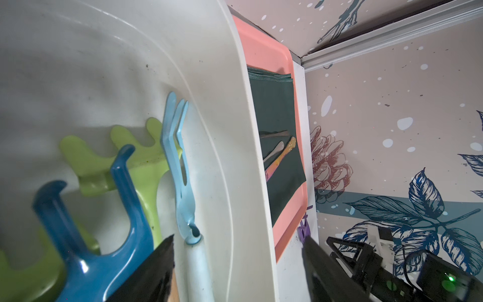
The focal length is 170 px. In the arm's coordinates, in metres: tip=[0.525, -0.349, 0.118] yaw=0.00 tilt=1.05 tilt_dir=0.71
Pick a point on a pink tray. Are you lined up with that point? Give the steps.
Pink tray: at (267, 54)
Where the gripper would land if it went straight down: (173, 223)
Offset right in the image ≈ 0.203 m
Offset up in the image ≈ 0.252 m
Image right, in the arm's axes = (cos(yaw), sin(yaw)) = (cos(0.00), sin(0.00)) = (1.000, 0.000)
Image up, in the arm's axes = (-sin(yaw), cos(yaw)) = (0.000, 1.000)
Move = offset right × image right + offset up × image up = 0.203 × (1.000, 0.000) + 0.252 × (0.000, 1.000) = (0.203, 0.252) m
New position = tip + move = (0.525, -0.349) + (0.203, 0.252) = (0.728, -0.097) m
Distance to move = √(0.203² + 0.252²) = 0.324 m
Lined up (within 0.02 m)? 0.324 ≥ 0.02, so no
